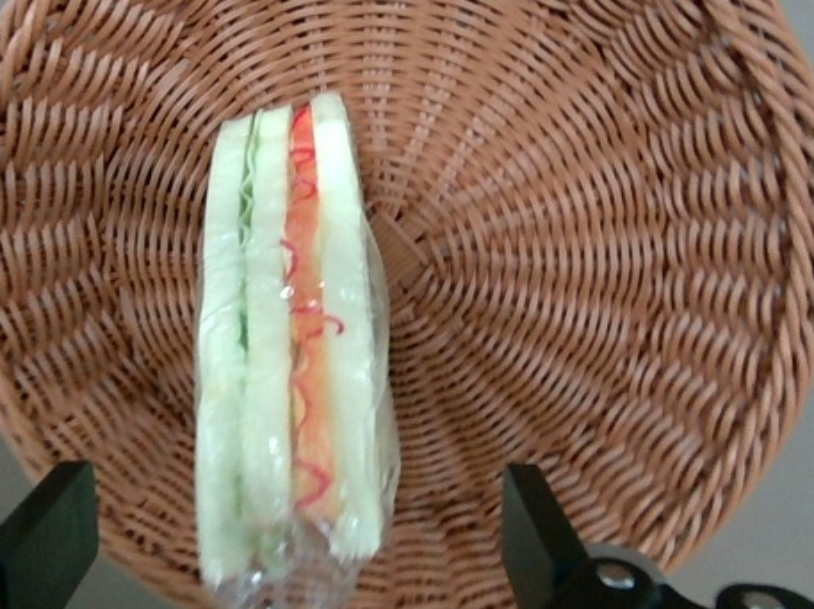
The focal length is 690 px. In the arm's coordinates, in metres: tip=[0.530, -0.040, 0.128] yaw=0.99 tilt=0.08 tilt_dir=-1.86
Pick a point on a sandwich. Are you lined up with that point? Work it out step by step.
Sandwich: pixel (289, 349)
Going straight down, the gripper lands at: (309, 455)
Gap right in the picture ≈ -0.006 m
Gap up in the picture ≈ 0.024 m
Picture right, in the arm's axes = (cos(yaw), sin(yaw)) = (cos(0.99), sin(0.99)) = (0.549, 0.836)
Picture up, in the arm's axes = (-sin(yaw), cos(yaw)) = (-0.836, 0.549)
Move = gap right × picture right + gap up × picture up = -0.006 × (0.549, 0.836) + 0.024 × (-0.836, 0.549) = (-0.023, 0.008) m
Target = tip + move = (0.530, -0.040) + (-0.023, 0.008) = (0.507, -0.032) m
Distance to move = √((-0.023)² + 0.008²) = 0.024 m
Lined up (within 0.02 m)? 0.024 ≥ 0.02, so no
